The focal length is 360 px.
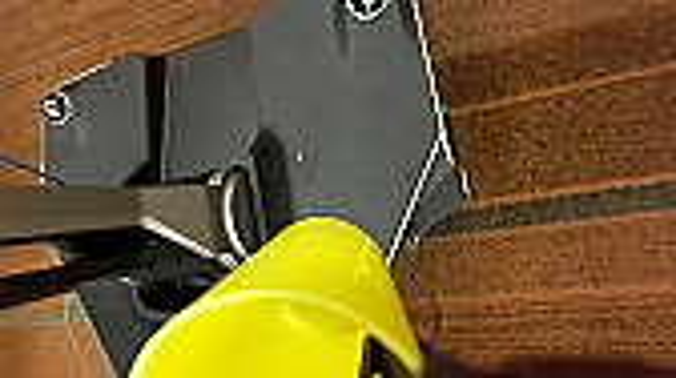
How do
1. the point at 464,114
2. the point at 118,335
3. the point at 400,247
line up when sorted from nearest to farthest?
the point at 400,247 < the point at 118,335 < the point at 464,114

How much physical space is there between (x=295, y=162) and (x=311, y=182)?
0.034m

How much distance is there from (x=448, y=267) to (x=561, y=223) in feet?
0.691

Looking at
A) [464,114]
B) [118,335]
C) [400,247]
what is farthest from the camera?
[464,114]

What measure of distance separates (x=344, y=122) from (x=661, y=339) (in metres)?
0.618

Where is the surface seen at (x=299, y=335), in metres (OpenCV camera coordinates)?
(-0.015, 0.059, 0.145)

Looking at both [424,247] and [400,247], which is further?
[424,247]

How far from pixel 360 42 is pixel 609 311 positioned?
1.920 ft

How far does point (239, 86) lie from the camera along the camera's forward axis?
1.775ft

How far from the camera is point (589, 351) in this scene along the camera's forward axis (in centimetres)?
65.4

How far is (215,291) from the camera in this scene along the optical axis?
0.120 metres

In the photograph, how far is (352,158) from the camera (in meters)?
0.437

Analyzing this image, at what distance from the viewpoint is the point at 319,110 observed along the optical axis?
1.495 ft

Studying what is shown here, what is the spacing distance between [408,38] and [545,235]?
44.1 cm

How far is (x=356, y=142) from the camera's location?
17.27 inches

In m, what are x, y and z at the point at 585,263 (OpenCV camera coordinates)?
(0.393, 0.118, 0.575)

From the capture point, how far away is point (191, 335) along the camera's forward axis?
0.389 feet

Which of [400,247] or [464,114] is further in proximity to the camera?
[464,114]

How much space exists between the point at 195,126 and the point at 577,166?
640 millimetres

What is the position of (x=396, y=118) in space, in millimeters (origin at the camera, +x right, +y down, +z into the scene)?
(69, -83, 427)

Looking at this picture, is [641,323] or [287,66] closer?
[287,66]

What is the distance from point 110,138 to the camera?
22.61 inches

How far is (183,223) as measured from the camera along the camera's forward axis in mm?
365
